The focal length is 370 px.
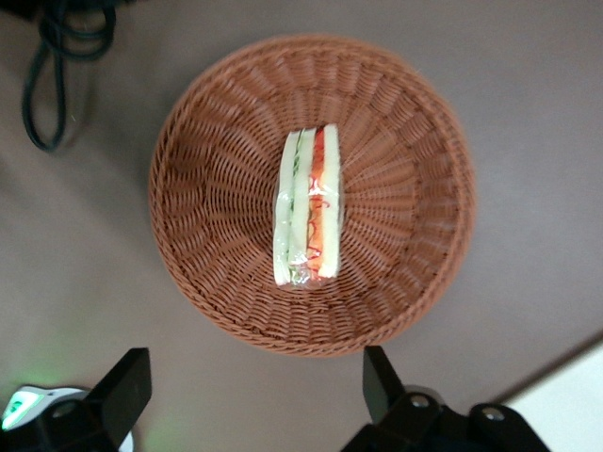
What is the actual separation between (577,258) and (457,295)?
12.3cm

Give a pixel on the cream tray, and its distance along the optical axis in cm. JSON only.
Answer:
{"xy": [570, 400], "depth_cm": 40.8}

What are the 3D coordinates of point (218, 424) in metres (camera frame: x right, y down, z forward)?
(-0.108, 0.244, 0.458)

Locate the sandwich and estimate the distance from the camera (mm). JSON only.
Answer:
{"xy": [308, 210], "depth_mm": 288}

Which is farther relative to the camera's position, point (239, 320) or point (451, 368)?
point (451, 368)

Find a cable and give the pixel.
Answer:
(60, 87)

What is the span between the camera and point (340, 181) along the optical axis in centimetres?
31.8

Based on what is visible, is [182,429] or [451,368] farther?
[182,429]

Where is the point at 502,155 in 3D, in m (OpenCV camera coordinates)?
(0.193, -0.073, 0.353)

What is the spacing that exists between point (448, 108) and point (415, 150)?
5.1 cm

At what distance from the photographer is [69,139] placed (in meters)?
0.383

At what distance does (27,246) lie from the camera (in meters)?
0.418

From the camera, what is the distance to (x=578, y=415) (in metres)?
0.412

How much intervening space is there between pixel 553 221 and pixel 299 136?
0.879ft

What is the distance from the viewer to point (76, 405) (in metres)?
0.108

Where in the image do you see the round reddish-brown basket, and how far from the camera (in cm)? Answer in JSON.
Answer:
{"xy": [208, 141], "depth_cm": 35.6}

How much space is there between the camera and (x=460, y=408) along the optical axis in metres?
0.424

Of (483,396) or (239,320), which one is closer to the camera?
(239,320)

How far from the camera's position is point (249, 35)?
345mm

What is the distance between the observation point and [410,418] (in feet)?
0.319

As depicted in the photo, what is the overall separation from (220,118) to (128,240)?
0.177m
